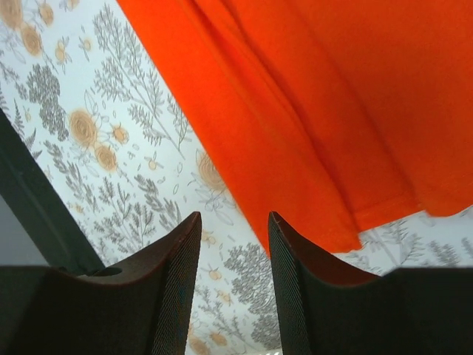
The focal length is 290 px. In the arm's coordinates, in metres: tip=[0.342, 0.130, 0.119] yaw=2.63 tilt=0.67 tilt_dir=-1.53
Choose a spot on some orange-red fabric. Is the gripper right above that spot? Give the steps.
Orange-red fabric: at (327, 109)
Going straight down, the gripper lands at: (282, 169)
Gap right in the picture ~ 0.031 m
Gap up in the picture ~ 0.049 m
Picture right, in the arm's axes = (cos(yaw), sin(yaw)) = (cos(2.63), sin(2.63)) = (-0.872, 0.490)
Picture up, in the arm's axes = (-sin(yaw), cos(yaw)) = (-0.490, -0.872)
Move = gap right * picture right + gap up * picture up = 0.031 * (-0.872, 0.490) + 0.049 * (-0.490, -0.872) = (-0.051, -0.028) m
New position = tip + move = (0.342, 0.130) + (-0.051, -0.028) = (0.291, 0.102) m
Length of the move = sqrt((-0.051)**2 + (-0.028)**2) = 0.058 m
Lined up (within 0.02 m)? 0.058 >= 0.02, so no
